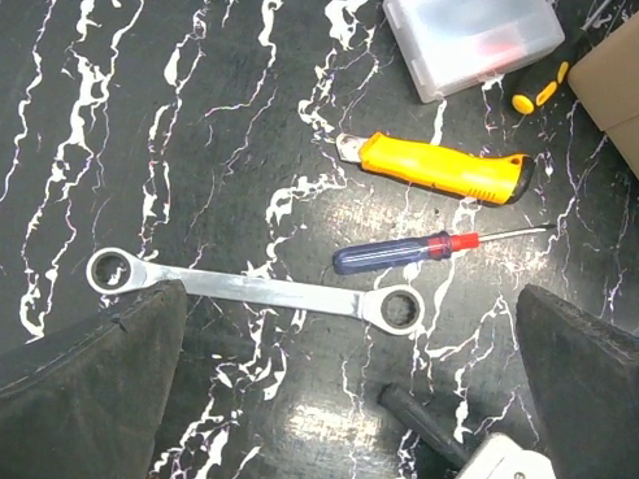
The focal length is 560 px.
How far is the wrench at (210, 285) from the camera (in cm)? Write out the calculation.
Real size ≈ 23.3 cm
Edge pixels: (86, 269), (422, 313)
Apparent size = √((422 - 86)² + (313 - 269)²) = 339 px
Depth = focal length × real size / apparent size = 560 × 23.3 / 339 = 38.5 cm
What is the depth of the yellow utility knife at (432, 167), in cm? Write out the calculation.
Real size ≈ 13.8 cm
Edge pixels: (339, 153), (528, 182)
Apparent size = √((528 - 339)² + (182 - 153)²) = 191 px
Depth = focal length × real size / apparent size = 560 × 13.8 / 191 = 40.5 cm
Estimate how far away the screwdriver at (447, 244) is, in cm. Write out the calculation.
Real size ≈ 16.6 cm
Edge pixels: (334, 263), (551, 227)
Apparent size = √((551 - 334)² + (263 - 227)²) = 220 px
Depth = focal length × real size / apparent size = 560 × 16.6 / 220 = 42.3 cm
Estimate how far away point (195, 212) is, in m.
0.395
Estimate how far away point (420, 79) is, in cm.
40.3
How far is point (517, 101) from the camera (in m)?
0.417
